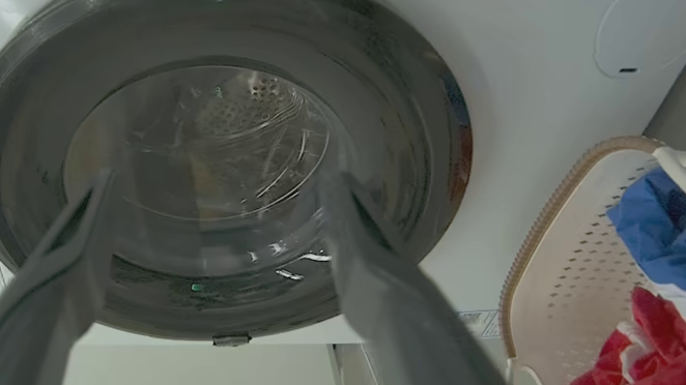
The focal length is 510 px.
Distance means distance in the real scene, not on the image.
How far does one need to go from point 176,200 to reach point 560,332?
1.487ft

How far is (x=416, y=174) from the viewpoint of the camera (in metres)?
0.51

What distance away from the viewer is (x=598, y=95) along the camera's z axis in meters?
0.56

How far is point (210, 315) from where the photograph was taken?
24.91 inches

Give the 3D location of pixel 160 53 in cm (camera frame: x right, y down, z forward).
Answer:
(-14.1, -10.9, 37.6)

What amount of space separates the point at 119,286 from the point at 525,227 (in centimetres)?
48.5

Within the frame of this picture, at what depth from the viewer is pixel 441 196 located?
1.763 feet

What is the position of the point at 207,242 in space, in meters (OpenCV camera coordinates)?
(-0.167, 0.063, 0.623)

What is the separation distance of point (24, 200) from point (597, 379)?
1.920ft

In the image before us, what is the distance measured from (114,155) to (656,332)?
53.2cm

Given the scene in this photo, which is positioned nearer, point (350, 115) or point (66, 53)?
point (66, 53)

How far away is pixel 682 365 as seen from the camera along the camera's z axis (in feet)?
1.58

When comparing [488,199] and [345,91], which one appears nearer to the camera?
[345,91]

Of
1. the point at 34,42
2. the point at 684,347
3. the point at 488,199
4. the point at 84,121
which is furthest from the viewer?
the point at 488,199

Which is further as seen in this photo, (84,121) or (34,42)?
(84,121)

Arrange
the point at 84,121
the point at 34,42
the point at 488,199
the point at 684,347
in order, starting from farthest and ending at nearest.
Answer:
the point at 488,199 → the point at 684,347 → the point at 84,121 → the point at 34,42

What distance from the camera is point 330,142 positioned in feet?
1.86

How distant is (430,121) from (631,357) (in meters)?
0.31

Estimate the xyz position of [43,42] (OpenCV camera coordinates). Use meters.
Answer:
(-0.215, -0.109, 0.329)

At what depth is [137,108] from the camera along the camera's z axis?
465 mm

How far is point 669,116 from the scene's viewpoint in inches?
24.28

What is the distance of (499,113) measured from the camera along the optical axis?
0.55m

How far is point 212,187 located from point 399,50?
272mm
